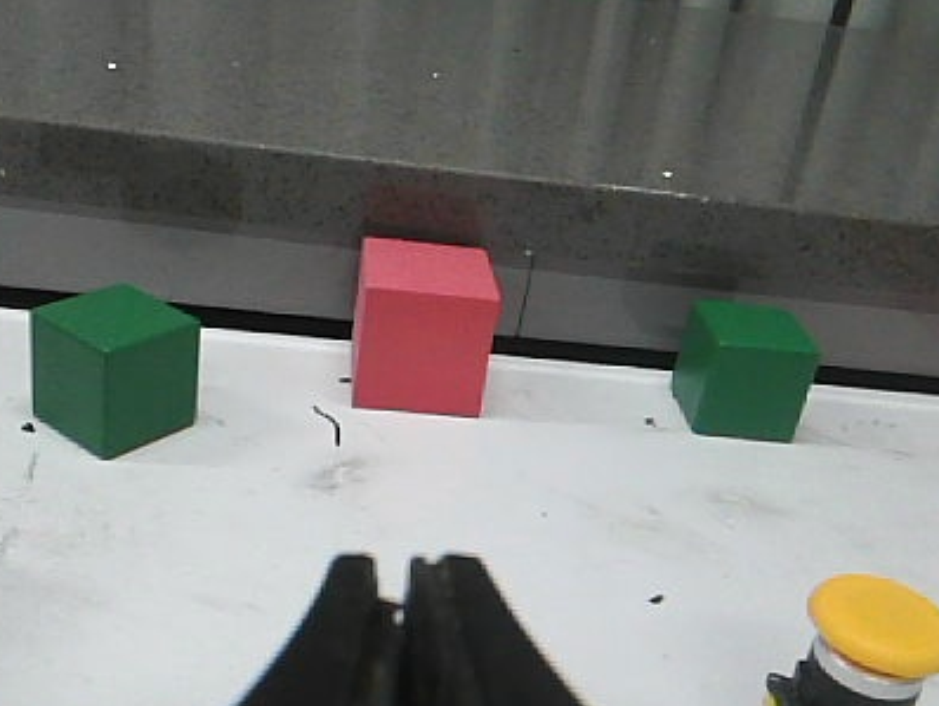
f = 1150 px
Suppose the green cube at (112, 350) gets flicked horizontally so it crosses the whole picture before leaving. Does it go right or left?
right
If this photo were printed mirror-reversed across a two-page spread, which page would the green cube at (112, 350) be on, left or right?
right
